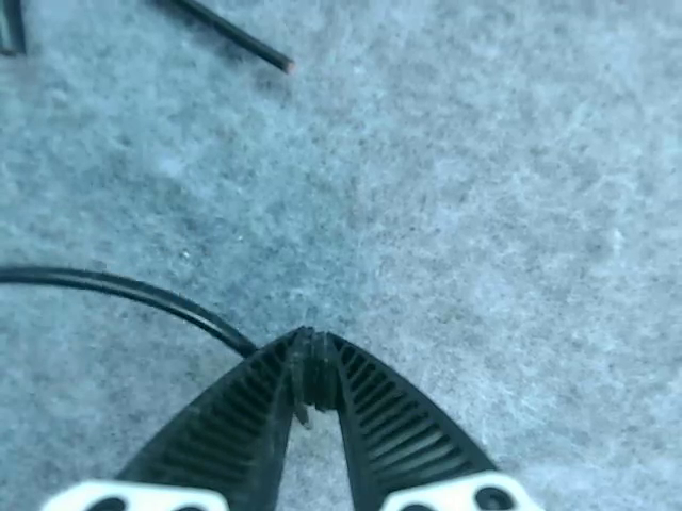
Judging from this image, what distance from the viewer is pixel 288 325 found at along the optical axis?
0.126 metres

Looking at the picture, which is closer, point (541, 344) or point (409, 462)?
point (409, 462)

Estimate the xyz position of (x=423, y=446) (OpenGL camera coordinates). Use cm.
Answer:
(1.3, -3.5, -8.8)

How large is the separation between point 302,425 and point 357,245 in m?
0.051

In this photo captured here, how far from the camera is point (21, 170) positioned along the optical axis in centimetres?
11.9

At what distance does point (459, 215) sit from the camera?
0.125 metres

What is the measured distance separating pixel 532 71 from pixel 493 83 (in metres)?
0.010

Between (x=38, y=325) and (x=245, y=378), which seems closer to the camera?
(x=245, y=378)

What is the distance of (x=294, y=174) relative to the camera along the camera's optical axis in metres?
0.122

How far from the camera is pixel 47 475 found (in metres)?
0.128

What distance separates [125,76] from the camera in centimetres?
11.8

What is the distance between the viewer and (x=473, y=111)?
0.399 feet

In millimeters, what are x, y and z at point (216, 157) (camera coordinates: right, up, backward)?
(-34, 25, -121)

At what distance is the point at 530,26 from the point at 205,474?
0.406 ft

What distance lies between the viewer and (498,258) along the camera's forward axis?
0.416 feet

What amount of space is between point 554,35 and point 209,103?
88 millimetres
